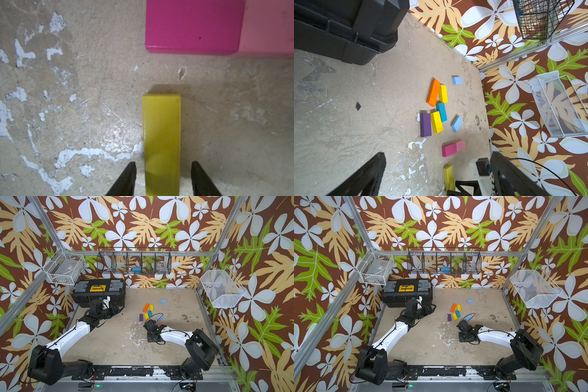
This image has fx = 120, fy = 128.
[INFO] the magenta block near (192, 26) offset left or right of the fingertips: right 19 millimetres
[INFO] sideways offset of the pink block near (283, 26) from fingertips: right 72 millimetres
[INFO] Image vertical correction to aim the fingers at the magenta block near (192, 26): up
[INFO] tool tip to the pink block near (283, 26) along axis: 19 millimetres
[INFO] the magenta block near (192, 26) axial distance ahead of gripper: 23 millimetres
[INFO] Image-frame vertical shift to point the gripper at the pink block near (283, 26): up
